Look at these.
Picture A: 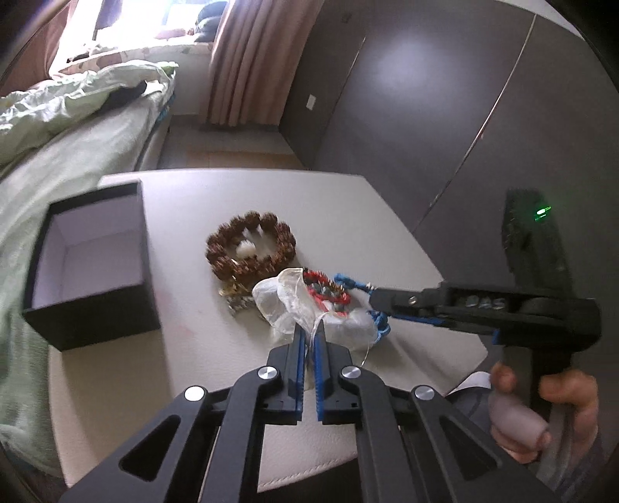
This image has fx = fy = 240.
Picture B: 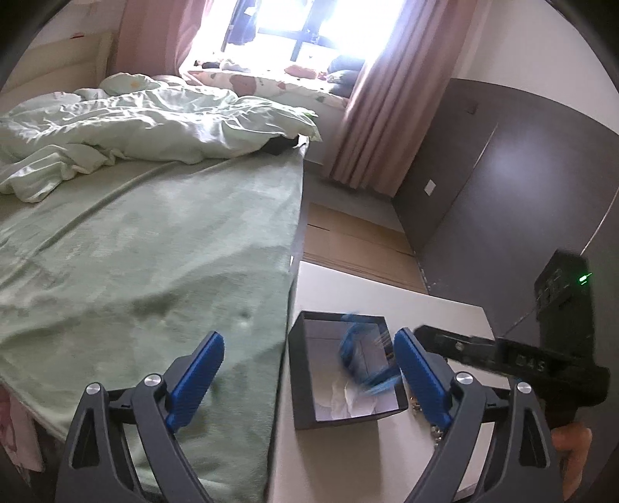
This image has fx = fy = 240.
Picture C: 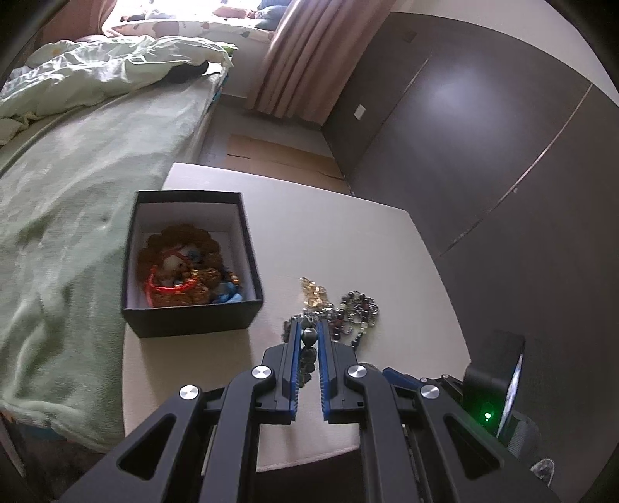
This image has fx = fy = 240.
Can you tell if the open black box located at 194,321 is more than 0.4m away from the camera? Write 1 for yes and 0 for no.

0

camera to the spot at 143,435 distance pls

0.041m

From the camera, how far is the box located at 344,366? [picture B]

0.227m

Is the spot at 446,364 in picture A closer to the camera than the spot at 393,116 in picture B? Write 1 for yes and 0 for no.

1

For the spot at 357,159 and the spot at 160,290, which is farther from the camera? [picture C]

the spot at 357,159

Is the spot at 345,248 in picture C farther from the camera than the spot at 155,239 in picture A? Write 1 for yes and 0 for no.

1

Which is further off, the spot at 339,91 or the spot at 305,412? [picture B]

the spot at 339,91

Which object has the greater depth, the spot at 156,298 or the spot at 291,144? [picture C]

the spot at 291,144

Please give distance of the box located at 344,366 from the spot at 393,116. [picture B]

1.624m

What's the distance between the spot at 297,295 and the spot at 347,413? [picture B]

0.184m

